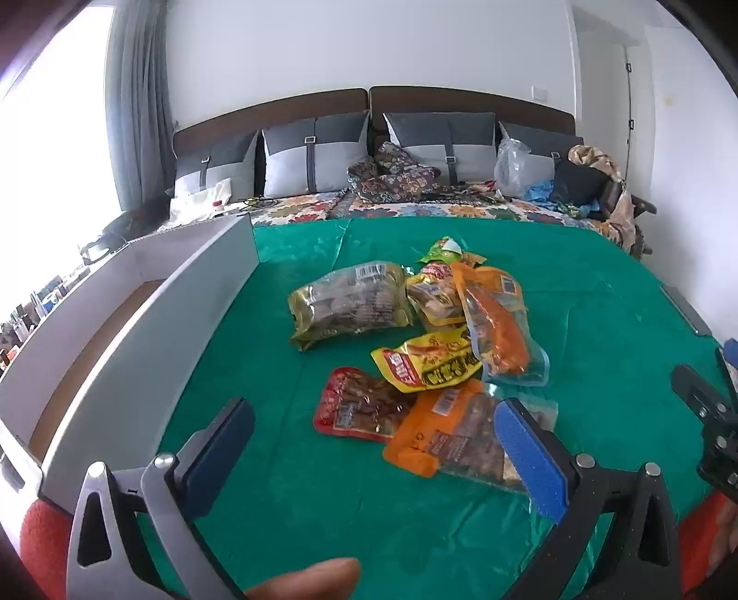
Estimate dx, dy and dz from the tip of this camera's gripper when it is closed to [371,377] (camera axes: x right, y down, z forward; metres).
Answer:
(0.001, 0.022, 0.138)

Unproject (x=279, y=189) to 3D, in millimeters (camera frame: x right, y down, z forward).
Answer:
(-468, -653, 1302)

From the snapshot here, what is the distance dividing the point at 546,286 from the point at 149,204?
201.5cm

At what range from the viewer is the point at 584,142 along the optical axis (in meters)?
1.197

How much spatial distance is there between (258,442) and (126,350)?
0.476 ft

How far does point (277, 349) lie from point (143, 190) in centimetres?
182.1

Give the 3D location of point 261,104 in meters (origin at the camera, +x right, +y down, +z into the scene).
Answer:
(-0.622, -1.203, 1.191)

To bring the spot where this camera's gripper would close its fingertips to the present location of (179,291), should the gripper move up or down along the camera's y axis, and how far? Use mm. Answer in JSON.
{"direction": "up", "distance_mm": 64}

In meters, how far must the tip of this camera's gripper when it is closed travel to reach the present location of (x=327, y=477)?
0.112

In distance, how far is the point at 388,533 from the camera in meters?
0.155

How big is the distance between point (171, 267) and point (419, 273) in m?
0.490

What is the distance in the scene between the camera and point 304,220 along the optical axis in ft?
3.090

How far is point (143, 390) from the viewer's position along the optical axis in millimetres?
195

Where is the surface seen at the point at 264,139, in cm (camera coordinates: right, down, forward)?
(-57.6, -95.8, 124.6)

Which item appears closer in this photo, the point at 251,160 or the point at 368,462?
the point at 368,462

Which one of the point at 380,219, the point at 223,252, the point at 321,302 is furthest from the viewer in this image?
the point at 380,219

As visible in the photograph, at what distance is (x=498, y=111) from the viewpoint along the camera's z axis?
45.34 inches

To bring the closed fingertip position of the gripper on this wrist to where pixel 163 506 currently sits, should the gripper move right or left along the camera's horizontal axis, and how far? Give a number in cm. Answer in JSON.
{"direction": "left", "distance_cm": 4.9}

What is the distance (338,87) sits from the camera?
119.2 cm

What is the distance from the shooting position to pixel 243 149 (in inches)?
48.99

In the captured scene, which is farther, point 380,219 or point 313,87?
point 313,87

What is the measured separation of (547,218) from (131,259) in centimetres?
134.2

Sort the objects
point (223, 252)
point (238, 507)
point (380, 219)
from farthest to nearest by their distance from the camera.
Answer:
1. point (380, 219)
2. point (223, 252)
3. point (238, 507)

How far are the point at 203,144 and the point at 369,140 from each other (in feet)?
3.325

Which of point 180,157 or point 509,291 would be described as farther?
point 180,157

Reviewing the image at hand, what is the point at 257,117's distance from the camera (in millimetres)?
1224

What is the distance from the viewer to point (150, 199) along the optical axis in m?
1.295
